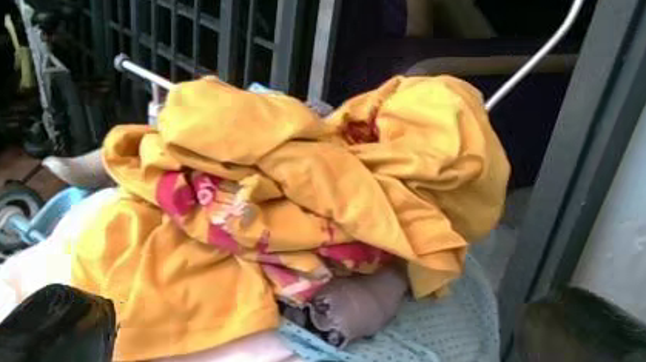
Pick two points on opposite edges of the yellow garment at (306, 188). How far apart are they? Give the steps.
Actual size ≈ 27.7 cm
Edges: (72, 248), (497, 140)
Size in the image = sqrt((497 - 72)^2 + (248 - 140)^2) = 439 px
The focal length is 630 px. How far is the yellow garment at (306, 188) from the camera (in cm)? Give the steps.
Depth = focal length * actual size / size in the image = 630 * 27.7 / 439 = 39.8 cm
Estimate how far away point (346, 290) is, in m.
0.385
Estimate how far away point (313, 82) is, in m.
1.479
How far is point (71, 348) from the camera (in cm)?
8.3
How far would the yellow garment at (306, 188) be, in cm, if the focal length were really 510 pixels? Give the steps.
Depth = focal length * actual size / size in the image = 510 * 27.7 / 439 = 32.2 cm
